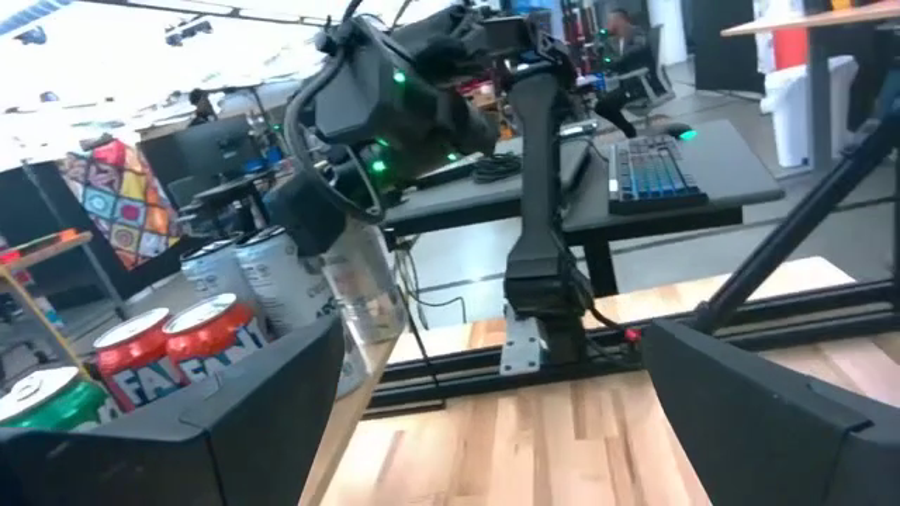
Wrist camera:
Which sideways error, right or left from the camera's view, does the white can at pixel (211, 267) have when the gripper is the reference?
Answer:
left
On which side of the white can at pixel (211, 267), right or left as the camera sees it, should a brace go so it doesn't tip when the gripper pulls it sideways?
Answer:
right
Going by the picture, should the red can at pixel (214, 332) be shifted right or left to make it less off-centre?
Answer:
right
